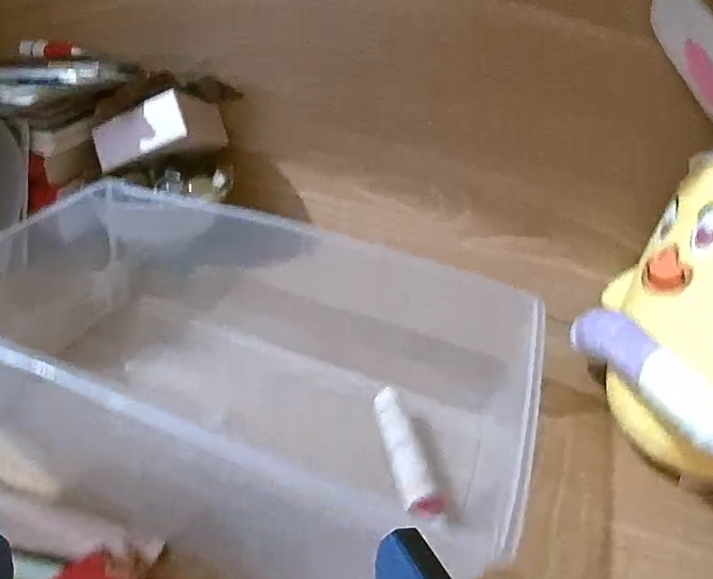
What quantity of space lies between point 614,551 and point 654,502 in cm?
5.3

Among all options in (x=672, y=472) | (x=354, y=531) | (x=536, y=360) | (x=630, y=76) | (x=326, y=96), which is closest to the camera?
(x=354, y=531)

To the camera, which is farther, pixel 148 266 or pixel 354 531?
pixel 148 266

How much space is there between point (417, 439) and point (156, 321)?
16.9cm

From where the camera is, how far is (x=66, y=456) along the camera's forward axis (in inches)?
7.73

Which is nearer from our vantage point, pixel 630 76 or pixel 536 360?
pixel 536 360

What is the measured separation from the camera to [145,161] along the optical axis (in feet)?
1.257

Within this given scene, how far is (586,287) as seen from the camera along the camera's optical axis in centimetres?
40.3

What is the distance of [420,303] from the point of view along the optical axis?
29.5cm

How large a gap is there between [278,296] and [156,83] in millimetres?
184

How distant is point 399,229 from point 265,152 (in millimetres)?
114

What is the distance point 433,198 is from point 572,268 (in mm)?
112

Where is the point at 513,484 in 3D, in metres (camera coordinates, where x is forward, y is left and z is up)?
(0.166, -0.050, -0.056)

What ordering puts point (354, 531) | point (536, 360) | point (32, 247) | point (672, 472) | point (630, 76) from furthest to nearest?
1. point (630, 76)
2. point (672, 472)
3. point (32, 247)
4. point (536, 360)
5. point (354, 531)

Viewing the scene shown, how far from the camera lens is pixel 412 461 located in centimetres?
26.0

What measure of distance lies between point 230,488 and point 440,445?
0.142 m

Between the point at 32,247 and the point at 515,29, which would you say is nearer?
the point at 32,247

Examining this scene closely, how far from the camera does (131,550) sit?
0.187 m

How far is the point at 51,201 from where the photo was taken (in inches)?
14.51

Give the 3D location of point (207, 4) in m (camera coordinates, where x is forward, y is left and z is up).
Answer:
(0.387, 0.095, 0.217)

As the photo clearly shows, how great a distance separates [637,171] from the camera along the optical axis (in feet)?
1.173

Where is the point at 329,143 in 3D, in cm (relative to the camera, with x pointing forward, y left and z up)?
(41.5, 1.6, 10.6)

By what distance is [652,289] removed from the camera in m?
0.282
